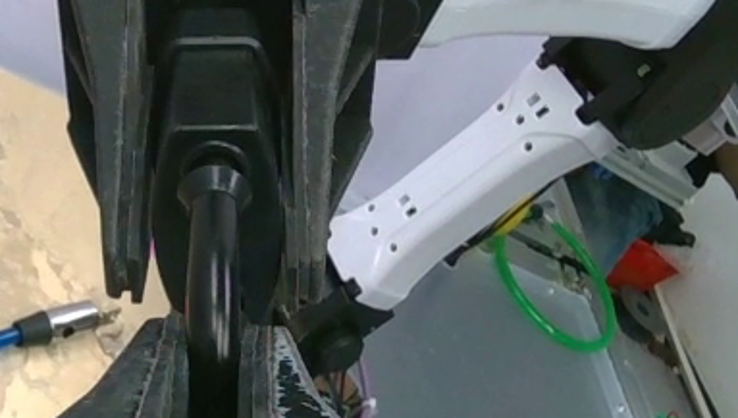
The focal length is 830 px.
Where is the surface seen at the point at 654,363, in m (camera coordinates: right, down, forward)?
(0.933, 0.512, 2.905)

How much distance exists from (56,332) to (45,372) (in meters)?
0.029

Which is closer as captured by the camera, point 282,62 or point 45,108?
point 282,62

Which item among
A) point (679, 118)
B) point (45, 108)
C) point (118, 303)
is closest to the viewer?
point (679, 118)

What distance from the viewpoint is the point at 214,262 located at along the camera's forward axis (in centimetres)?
13.1

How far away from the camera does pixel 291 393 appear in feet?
0.336

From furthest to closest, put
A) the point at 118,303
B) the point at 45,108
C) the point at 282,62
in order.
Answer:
the point at 45,108 → the point at 118,303 → the point at 282,62

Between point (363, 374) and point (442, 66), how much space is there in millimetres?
316

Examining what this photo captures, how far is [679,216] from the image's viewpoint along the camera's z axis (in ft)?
10.244

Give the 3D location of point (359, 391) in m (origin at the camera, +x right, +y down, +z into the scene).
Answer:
(-0.011, 0.158, 0.726)

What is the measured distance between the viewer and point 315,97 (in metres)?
0.171

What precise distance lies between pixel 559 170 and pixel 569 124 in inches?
1.37

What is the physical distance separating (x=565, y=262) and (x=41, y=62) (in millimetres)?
718

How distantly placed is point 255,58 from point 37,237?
52.0 centimetres

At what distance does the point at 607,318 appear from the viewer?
1.095 meters

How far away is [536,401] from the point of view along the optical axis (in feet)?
2.965

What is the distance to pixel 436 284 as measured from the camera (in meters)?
0.932

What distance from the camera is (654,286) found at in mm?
3208

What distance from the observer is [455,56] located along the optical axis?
2.761ft

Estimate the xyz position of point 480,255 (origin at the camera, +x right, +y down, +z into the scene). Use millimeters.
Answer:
(130, 56, 1033)

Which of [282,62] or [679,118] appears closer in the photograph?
[282,62]

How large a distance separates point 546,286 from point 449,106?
1.037 feet

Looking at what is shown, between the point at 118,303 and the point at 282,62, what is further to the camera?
the point at 118,303
